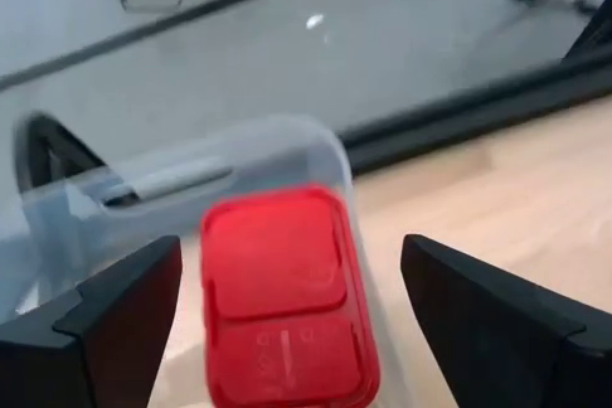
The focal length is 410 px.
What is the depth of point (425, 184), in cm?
20.8
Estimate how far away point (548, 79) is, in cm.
19.9
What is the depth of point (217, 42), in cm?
140.5
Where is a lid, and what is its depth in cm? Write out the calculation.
Location: (290, 354)
Endpoints: (205, 303), (364, 296)
Apparent size = sqrt((364 - 205)^2 + (303 - 296)^2) = 159 px
Real size ≈ 4.7 cm
Depth = focal length * real size / apparent size = 410 * 4.7 / 159 = 12.1 cm
